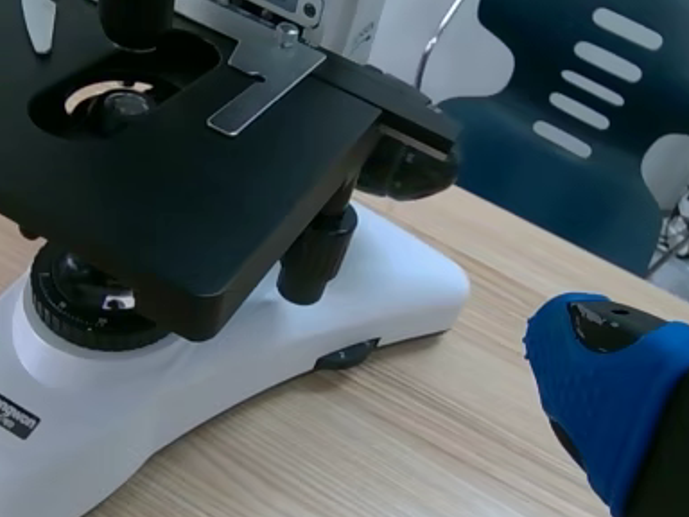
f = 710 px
**Question:** If you measured from the camera, would the spot at 34,149 or the spot at 257,117 be closer?
[A] the spot at 257,117 [B] the spot at 34,149
**Answer:** B

**Question:** At what distance from the camera does the spot at 31,480 appear?
[A] 253mm [B] 542mm [C] 1164mm [D] 2496mm
**Answer:** A

**Question:** How far away does the spot at 286,234 sit from the point where this was shot?
[A] 197mm [B] 280mm [C] 139mm
**Answer:** A

**Question:** How do the spot at 417,171 and the spot at 645,38 compare, which is closer to the camera?
[A] the spot at 417,171 [B] the spot at 645,38
**Answer:** A

**Question:** please estimate depth for the spot at 201,241
[A] 93mm [B] 177mm
**Answer:** B

**Question:** The spot at 31,480 from the spot at 201,241, distance?
[A] 141mm [B] 273mm
**Answer:** A

